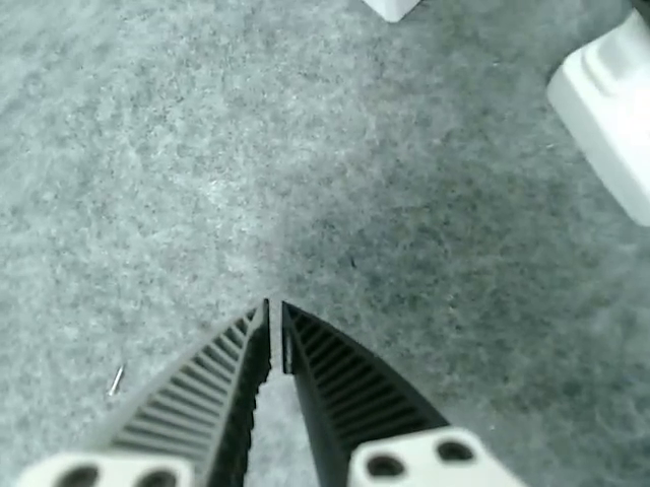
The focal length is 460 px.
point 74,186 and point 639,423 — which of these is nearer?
point 639,423

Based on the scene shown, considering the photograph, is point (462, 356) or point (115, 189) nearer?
point (462, 356)

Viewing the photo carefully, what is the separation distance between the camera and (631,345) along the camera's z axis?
124 mm

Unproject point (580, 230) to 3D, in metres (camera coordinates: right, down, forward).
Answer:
(0.071, -0.004, 0.128)

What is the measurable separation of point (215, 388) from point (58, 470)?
30mm

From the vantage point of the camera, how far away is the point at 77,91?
0.528 ft

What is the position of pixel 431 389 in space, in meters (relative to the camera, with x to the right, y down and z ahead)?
(0.031, 0.042, 0.133)

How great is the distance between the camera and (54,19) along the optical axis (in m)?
0.165

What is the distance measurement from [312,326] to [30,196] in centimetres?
11.8

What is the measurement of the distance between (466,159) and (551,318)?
1.99 inches

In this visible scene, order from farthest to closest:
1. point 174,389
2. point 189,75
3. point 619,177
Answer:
point 189,75, point 619,177, point 174,389

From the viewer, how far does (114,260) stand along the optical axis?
15.5 cm

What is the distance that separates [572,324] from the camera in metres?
0.127

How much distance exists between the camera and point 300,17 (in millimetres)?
147

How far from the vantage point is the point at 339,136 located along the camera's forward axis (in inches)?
5.60

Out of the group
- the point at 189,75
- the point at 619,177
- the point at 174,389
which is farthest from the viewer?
the point at 189,75

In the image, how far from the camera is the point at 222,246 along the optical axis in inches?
5.82

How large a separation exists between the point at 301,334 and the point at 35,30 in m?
0.151

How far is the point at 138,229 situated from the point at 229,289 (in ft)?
0.123

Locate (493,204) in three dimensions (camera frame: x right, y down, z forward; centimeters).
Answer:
(4.9, -1.2, 13.3)

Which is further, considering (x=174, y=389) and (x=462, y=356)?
(x=462, y=356)

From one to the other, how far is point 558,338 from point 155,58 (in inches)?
6.04

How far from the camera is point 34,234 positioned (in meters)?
0.161
